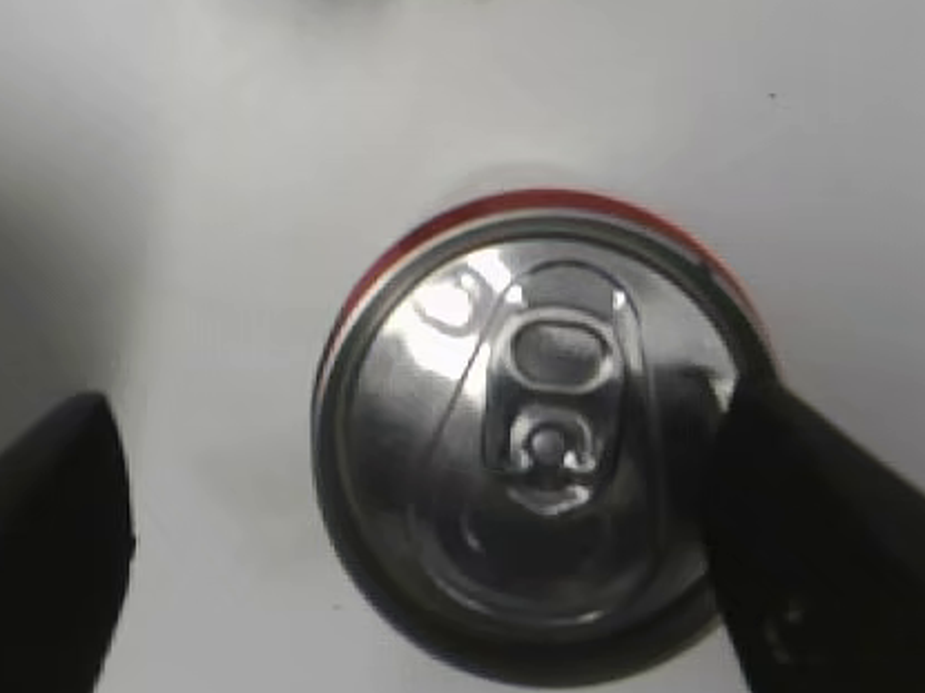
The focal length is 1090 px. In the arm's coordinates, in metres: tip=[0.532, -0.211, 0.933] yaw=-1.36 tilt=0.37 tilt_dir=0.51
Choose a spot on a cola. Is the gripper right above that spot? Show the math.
Cola: pixel (527, 431)
Going straight down, the gripper lands at: (427, 474)
Gap right in the picture ≈ 0.011 m
Gap up in the picture ≈ 0.005 m
Picture right, in the arm's axes = (cos(yaw), sin(yaw)) = (cos(-1.36), sin(-1.36)) = (0.209, -0.978)
Picture up, in the arm's axes = (-sin(yaw), cos(yaw)) = (0.978, 0.209)
Move = gap right * picture right + gap up * picture up = 0.011 * (0.209, -0.978) + 0.005 * (0.978, 0.209) = (0.007, -0.010) m
Target = tip + move = (0.532, -0.211) + (0.007, -0.010) = (0.539, -0.221) m
Distance to move = sqrt(0.007^2 + (-0.010)^2) = 0.012 m
Lined up (within 0.02 m)? 0.012 < 0.02, so yes
